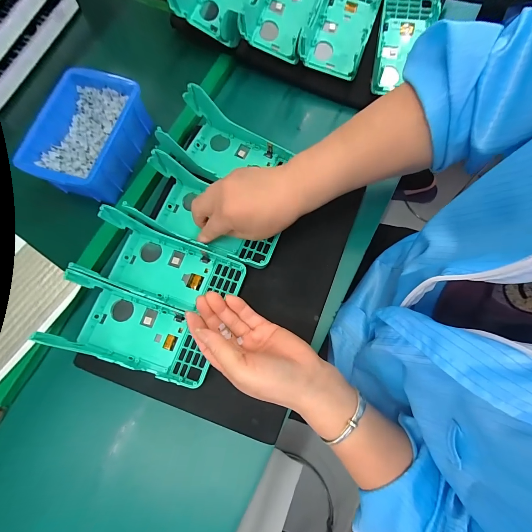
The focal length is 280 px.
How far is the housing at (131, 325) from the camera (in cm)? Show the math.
Endpoints: (31, 336), (209, 366)
True size ≈ 19.8 cm
Apparent size = √((209 − 31)² + (366 − 336)²) = 181 px
Distance = focal length × true size ÷ apparent size = 280 × 19.8 ÷ 181 = 30.6 cm
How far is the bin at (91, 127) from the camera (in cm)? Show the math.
Endpoints: (116, 75), (60, 189)
True size ≈ 16.0 cm
Apparent size = √((116 − 60)² + (189 − 75)²) = 127 px
Distance = focal length × true size ÷ apparent size = 280 × 16.0 ÷ 127 = 35.3 cm
